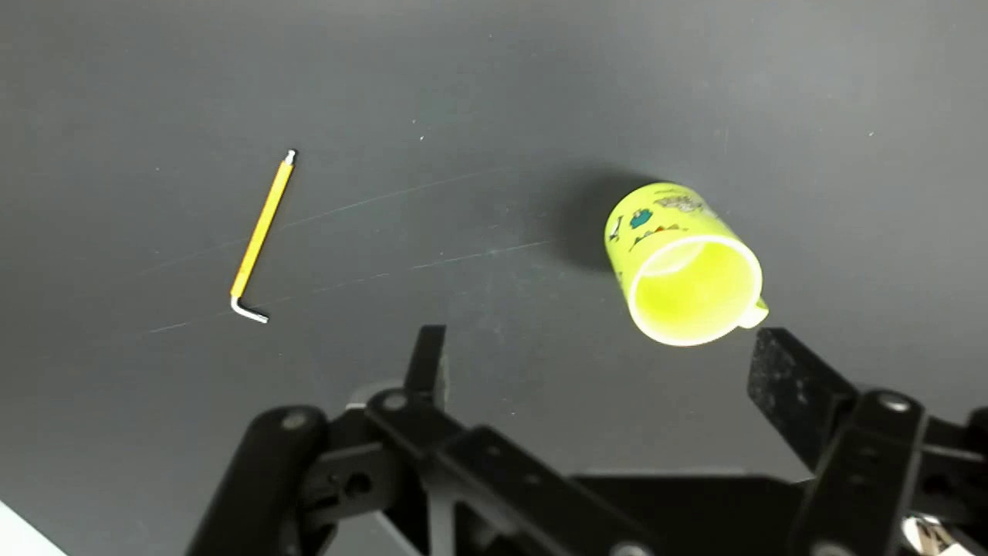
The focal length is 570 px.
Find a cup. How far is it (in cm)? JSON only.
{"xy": [688, 269], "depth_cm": 45.1}
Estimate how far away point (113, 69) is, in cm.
38.7
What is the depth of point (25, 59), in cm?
38.2
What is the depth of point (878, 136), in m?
0.42
